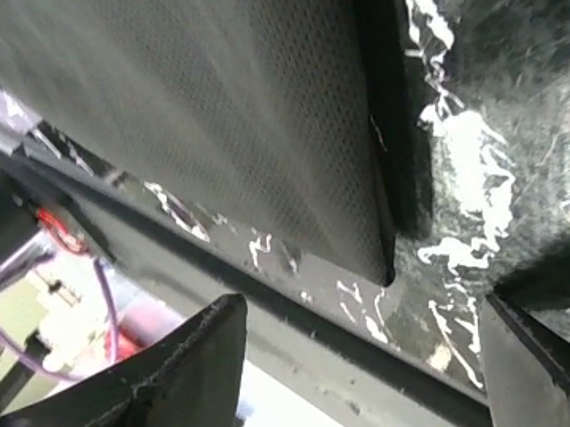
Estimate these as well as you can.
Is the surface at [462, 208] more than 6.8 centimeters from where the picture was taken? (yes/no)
yes
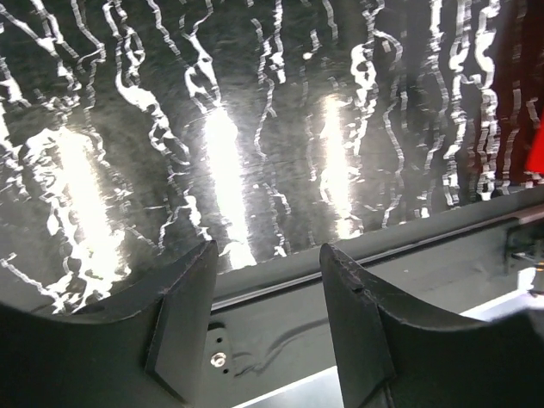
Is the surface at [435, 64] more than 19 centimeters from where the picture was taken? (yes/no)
yes
